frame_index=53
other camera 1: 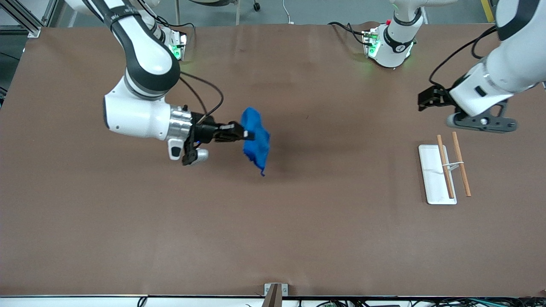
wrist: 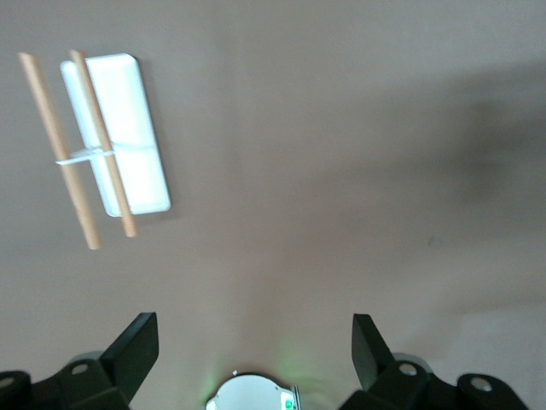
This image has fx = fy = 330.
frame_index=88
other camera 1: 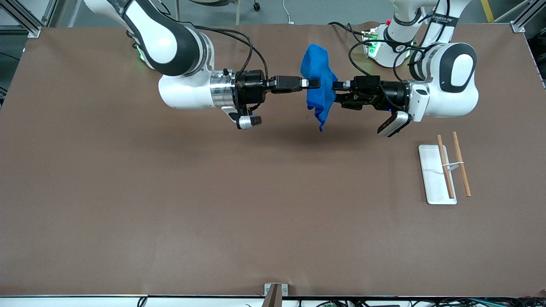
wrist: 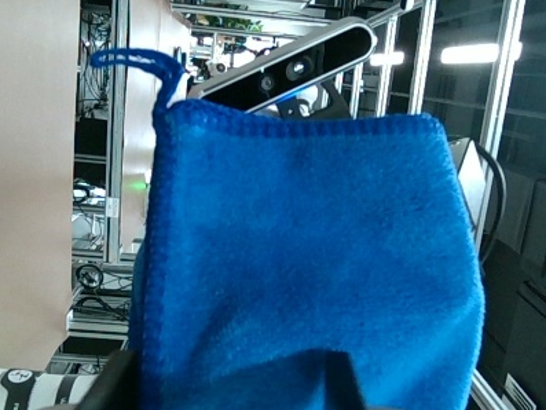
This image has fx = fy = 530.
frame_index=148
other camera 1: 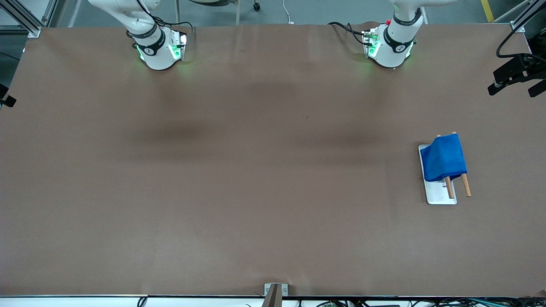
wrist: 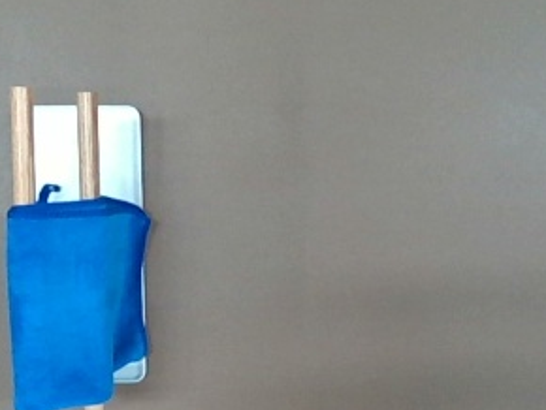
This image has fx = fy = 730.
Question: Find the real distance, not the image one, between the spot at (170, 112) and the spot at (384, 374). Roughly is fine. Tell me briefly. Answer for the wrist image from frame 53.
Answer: It comes to 19 inches.

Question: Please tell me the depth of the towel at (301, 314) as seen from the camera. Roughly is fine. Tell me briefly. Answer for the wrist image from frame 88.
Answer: 6 inches.

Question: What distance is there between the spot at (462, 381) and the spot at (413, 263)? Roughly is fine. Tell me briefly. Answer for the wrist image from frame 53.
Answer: Around 22 inches, point to point.

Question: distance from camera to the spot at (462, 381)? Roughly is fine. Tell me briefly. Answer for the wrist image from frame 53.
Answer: About 4 inches from the camera.

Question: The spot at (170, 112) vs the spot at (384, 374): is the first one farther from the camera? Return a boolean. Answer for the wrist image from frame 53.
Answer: true

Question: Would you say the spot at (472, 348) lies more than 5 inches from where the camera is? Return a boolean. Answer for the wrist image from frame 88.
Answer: true

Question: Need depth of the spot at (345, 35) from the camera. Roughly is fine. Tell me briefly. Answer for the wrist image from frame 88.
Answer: Close to 12 inches.

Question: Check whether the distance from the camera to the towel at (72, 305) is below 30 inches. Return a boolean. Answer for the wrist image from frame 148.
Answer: true

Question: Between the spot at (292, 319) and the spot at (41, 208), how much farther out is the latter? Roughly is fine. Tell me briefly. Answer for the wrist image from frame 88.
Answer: It's 43 inches deeper.

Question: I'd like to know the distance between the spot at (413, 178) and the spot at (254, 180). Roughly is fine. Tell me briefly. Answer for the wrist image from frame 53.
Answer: roughly 11 inches

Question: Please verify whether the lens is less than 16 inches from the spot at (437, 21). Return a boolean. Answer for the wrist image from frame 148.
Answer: false

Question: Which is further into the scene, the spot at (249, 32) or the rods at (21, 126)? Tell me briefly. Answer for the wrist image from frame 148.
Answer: The spot at (249, 32) is more distant.

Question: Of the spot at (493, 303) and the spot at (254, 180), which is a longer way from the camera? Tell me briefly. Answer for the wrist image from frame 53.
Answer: That's the spot at (493, 303).

